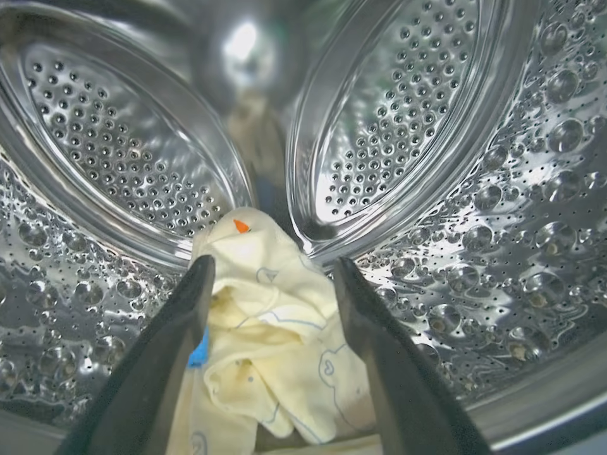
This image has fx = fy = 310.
**Which has the lower depth value, the surface at x=485, y=141 or the surface at x=497, y=244? Tell me briefly.**
Going with the surface at x=497, y=244.

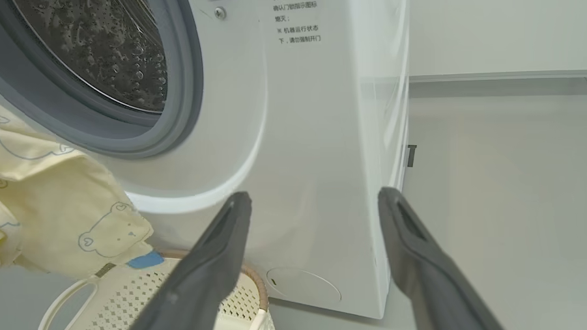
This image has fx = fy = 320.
**Which has the lower depth value, the basket @ x=114, y=315 or the surface at x=320, y=157? Tell me briefly.**
Going with the surface at x=320, y=157.

